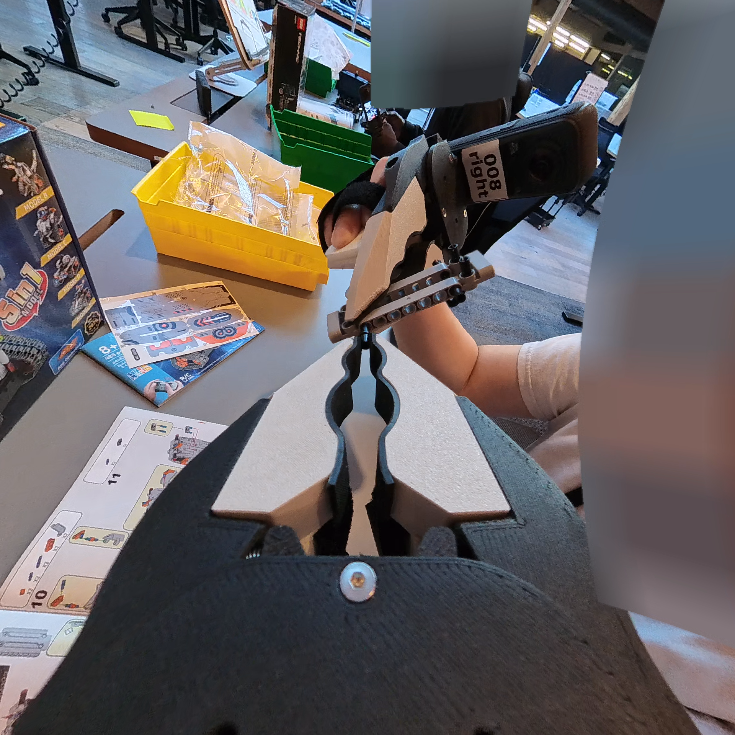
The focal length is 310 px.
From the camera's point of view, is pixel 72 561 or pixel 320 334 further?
pixel 320 334

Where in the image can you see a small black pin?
(364, 333)

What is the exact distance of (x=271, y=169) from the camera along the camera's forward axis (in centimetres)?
57.2

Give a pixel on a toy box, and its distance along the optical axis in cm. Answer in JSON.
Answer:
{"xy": [36, 258], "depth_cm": 27.8}

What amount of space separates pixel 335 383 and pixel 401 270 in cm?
12.8

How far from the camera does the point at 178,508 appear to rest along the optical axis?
6.5cm

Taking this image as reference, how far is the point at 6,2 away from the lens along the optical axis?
2.604 m

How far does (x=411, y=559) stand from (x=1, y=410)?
1.379 feet

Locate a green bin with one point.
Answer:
(322, 147)

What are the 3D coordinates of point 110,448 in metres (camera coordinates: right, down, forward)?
(-0.271, 0.085, 0.324)

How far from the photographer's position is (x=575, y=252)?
351.7 cm

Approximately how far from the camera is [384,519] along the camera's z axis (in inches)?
14.48

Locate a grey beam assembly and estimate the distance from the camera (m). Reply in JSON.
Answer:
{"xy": [414, 296], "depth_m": 0.155}

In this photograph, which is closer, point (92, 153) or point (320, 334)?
point (320, 334)

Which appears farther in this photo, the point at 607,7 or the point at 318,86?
the point at 607,7

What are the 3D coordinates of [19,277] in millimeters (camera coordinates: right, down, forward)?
(-302, -78, 268)

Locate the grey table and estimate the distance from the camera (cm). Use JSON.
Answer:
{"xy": [254, 358], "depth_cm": 45.2}

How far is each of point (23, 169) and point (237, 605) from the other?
1.239 feet

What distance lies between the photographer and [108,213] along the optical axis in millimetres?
532

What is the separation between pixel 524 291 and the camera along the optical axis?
248.8cm

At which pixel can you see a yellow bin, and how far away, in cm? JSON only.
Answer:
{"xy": [238, 246], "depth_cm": 49.9}

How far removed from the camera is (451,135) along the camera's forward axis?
0.978 m

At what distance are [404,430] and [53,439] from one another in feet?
1.333
